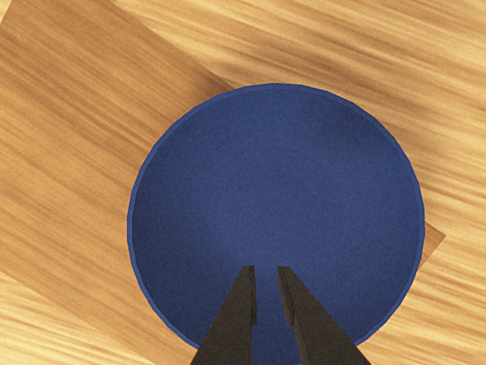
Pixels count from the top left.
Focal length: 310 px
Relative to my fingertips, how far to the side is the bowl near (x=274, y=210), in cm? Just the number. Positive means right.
1.0
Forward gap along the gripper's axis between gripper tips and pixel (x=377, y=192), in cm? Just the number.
5.3
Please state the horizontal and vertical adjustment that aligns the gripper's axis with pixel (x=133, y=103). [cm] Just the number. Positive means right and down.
[-8.5, -8.5]
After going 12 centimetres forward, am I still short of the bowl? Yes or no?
no
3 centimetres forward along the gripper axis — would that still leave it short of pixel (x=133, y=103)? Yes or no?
yes
